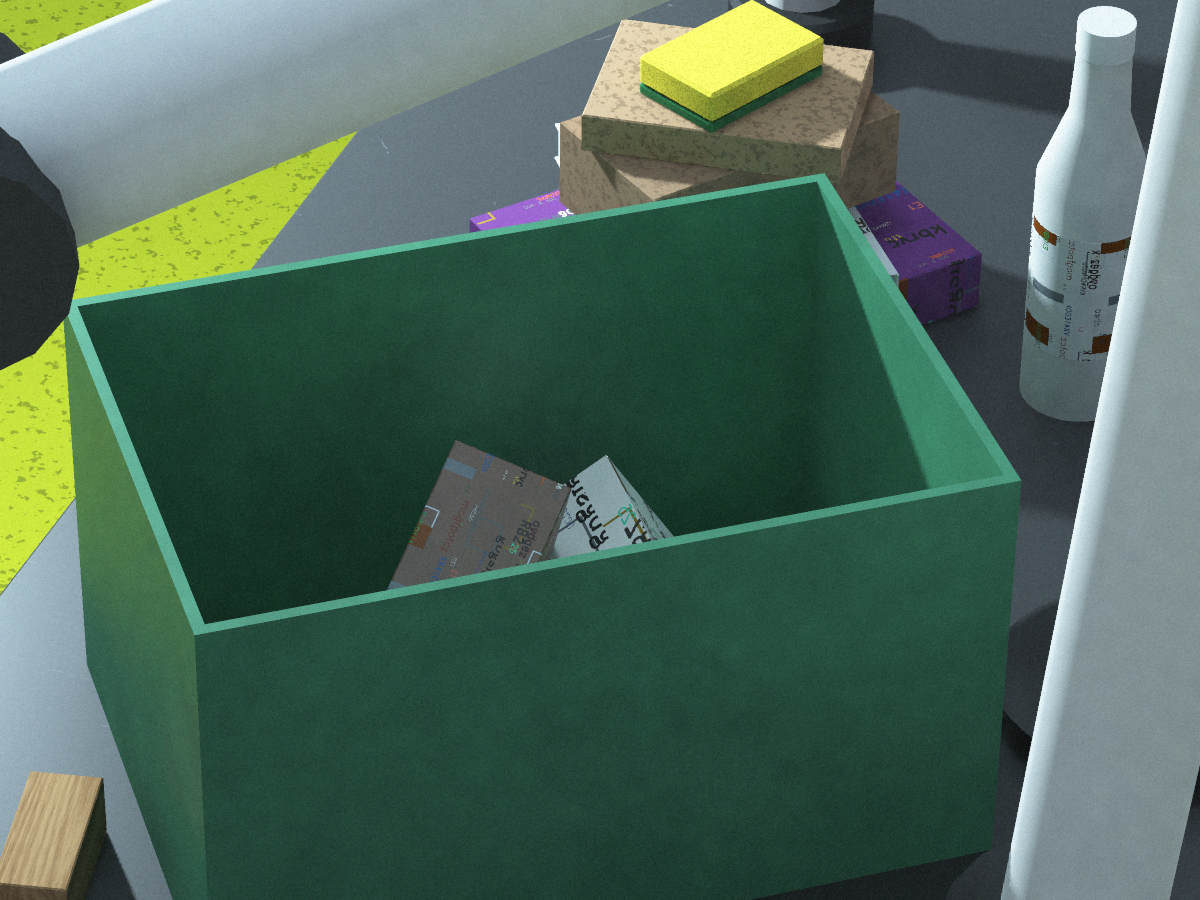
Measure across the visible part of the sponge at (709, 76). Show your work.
Actual size ≈ 9.1 cm
Opposite edges: (659, 103), (803, 28)
Size in pixels = √((803 - 659)² + (103 - 28)²) = 162 px
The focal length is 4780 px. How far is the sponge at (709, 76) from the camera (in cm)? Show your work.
Distance from the camera = focal length × actual size / size in pixels = 4780 × 9.1 / 162 = 268.5 cm
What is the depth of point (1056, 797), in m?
1.968
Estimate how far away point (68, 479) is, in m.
3.955
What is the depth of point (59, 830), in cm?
222.5
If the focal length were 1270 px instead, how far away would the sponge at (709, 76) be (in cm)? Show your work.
Distance from the camera = focal length × actual size / size in pixels = 1270 × 9.1 / 162 = 71.3 cm
